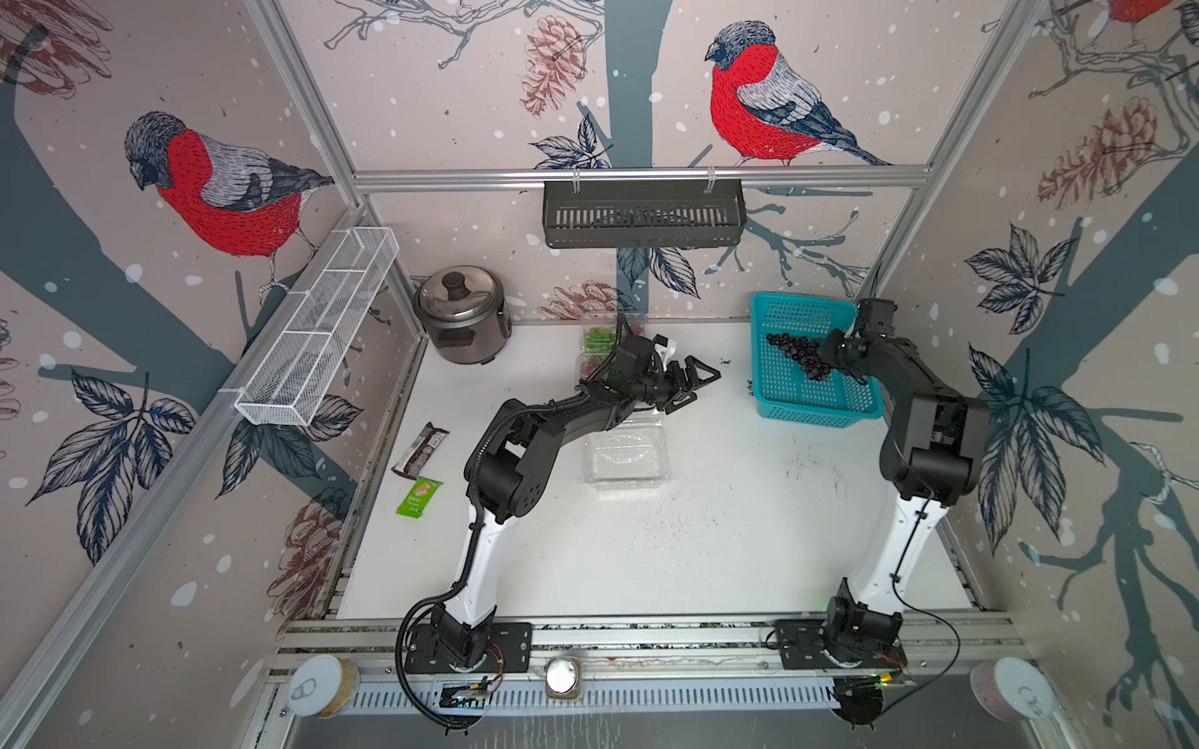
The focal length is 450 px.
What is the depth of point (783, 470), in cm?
95.5
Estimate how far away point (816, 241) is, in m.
1.11
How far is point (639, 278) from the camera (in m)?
1.19
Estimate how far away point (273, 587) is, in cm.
75.1
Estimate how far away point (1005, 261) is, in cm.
75.1
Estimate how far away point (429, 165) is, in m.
0.94
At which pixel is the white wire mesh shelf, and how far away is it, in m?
(353, 268), 0.912 m
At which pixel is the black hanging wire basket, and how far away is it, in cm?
(578, 214), 95.7 cm
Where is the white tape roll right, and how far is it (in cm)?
(1007, 689), 66.3 cm
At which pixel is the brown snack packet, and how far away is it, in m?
(419, 452), 0.972 m
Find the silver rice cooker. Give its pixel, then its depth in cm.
(464, 312), 101.4 cm
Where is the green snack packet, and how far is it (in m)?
(413, 504), 0.906 m
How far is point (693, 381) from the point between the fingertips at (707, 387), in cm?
10.7
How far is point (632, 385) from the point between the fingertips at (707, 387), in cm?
20.2
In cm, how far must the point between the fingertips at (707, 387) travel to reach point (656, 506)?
26.1
